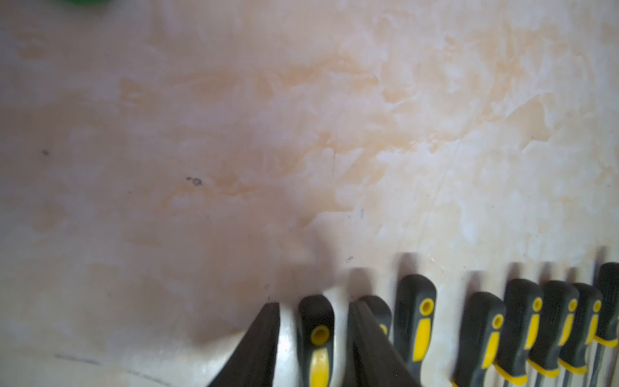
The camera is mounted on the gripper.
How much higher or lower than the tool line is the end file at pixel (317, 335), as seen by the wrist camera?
down 0.6cm
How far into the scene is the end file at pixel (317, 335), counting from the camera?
9.3cm
